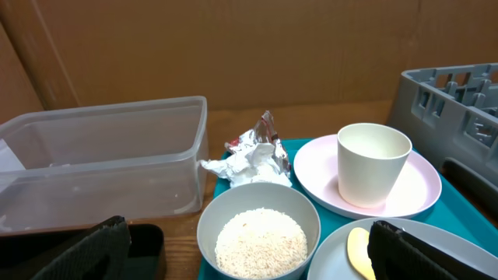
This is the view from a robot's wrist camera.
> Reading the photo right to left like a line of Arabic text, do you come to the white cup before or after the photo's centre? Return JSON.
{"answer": "before"}
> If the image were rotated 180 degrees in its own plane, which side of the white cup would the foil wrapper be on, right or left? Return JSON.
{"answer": "right"}
